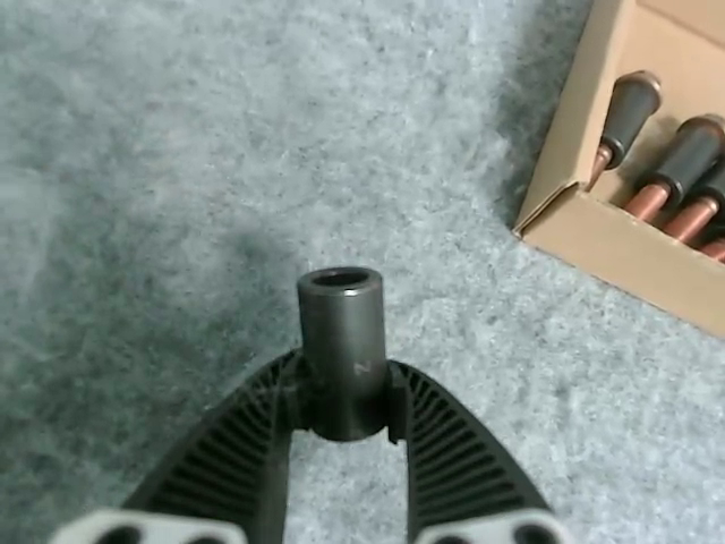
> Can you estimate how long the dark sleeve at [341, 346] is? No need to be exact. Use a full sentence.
The longest measurement of the dark sleeve at [341, 346] is around 0.04 m.
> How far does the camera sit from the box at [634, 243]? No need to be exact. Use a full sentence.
The box at [634, 243] lies at roughly 0.16 m from the camera.
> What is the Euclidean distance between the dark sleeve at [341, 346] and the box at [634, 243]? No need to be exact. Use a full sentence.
A straight line from the dark sleeve at [341, 346] to the box at [634, 243] would be 0.11 m long.
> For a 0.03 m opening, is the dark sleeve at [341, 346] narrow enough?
yes
